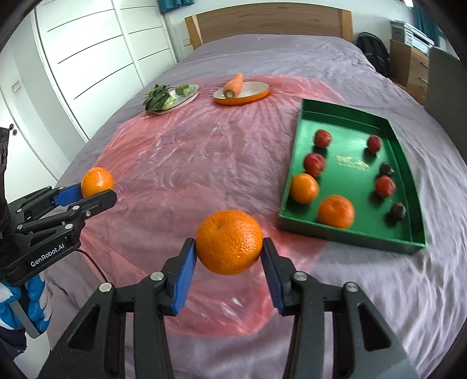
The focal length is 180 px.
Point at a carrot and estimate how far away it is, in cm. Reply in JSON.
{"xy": [232, 88], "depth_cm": 42.8}
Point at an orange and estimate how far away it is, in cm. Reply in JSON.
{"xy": [229, 237], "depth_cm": 10.2}
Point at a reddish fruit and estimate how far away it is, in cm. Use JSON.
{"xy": [315, 163], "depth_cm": 22.6}
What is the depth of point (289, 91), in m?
0.421
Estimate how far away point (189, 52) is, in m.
1.444
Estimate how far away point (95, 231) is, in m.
0.267
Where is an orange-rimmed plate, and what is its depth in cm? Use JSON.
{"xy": [256, 94], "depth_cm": 41.6}
